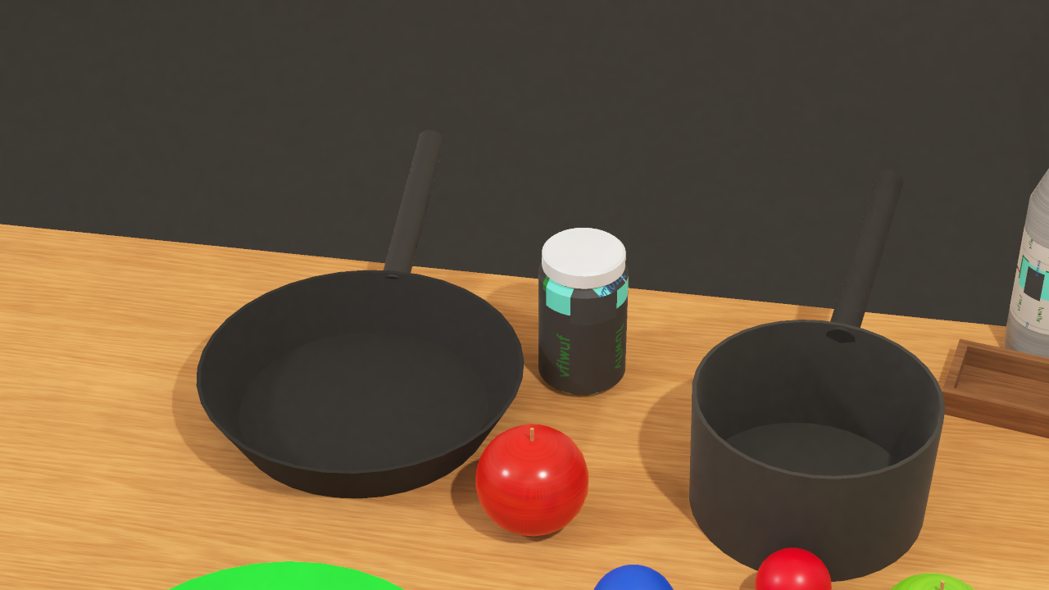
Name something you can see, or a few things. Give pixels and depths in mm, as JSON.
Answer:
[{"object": "pot", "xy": [818, 427], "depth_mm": 1399}, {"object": "pan", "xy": [364, 369], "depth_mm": 1456}]

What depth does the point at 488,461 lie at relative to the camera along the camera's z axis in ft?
4.222

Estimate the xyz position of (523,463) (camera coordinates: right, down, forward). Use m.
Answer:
(-0.001, 0.113, 1.272)

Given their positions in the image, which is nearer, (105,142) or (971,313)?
(971,313)

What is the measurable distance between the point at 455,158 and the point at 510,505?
1997mm

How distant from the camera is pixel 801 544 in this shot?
125.6 centimetres

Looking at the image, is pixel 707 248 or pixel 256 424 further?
pixel 707 248

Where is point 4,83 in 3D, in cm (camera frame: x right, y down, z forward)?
(-94.3, -38.3, 344.4)

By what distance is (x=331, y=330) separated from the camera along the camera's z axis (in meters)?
1.490

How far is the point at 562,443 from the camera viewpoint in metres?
1.289

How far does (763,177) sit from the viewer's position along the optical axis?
10.435ft

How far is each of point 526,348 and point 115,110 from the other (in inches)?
80.82

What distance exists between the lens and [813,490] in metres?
1.225

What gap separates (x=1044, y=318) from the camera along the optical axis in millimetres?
1422

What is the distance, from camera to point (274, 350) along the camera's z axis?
4.813 ft

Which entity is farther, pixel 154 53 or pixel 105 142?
pixel 154 53

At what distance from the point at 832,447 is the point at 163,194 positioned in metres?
1.967

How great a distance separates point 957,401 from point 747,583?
0.243 meters
